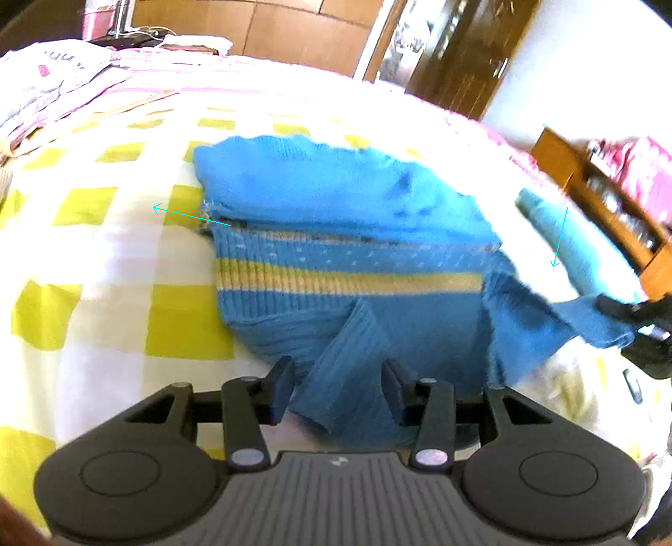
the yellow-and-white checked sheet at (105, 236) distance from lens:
189mm
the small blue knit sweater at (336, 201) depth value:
273mm
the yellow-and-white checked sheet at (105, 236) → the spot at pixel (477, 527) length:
267mm
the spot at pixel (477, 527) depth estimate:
38mm
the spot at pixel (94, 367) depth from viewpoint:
134mm
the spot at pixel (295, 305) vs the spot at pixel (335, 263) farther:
the spot at pixel (335, 263)
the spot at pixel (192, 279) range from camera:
198mm
